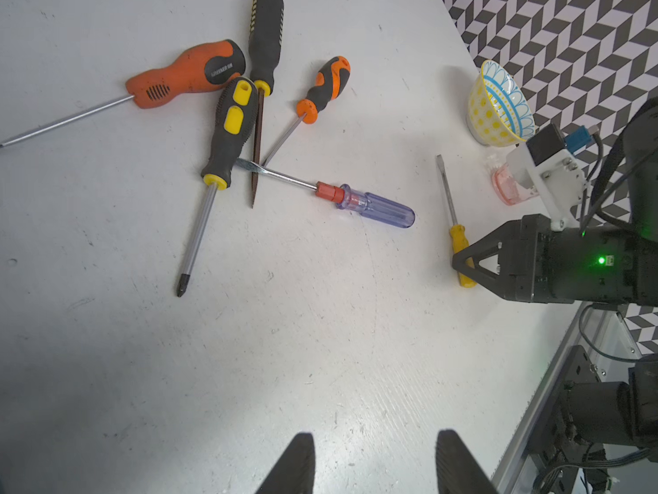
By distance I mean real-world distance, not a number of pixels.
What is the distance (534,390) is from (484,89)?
362mm

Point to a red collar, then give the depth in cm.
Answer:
[329,192], 25.7 cm

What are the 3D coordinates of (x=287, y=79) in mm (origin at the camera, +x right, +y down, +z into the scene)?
(-37, -146, 295)

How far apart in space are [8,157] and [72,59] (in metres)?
0.073

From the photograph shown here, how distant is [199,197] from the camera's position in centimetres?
21.7

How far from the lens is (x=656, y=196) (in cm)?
15.0

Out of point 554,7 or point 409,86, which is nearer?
point 409,86

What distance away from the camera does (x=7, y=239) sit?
16.5cm

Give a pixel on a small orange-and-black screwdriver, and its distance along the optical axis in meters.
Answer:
(325, 88), 0.284 meters

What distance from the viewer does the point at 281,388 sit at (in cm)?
19.7

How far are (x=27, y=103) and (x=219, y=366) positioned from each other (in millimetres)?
175

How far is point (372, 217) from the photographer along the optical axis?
285mm

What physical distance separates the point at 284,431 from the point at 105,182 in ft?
0.587

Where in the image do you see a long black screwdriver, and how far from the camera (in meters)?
(263, 31), 0.265 meters

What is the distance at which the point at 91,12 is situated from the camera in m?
0.227

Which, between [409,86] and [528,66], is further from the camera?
[528,66]

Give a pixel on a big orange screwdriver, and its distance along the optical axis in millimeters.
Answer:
(186, 73), 225 millimeters

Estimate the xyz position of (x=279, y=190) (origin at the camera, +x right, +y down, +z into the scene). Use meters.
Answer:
(-0.038, -0.041, 0.249)

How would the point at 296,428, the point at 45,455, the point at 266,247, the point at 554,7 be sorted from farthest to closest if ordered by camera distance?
the point at 554,7 → the point at 266,247 → the point at 296,428 → the point at 45,455

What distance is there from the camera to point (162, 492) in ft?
0.503

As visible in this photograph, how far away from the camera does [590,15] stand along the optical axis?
0.445 metres
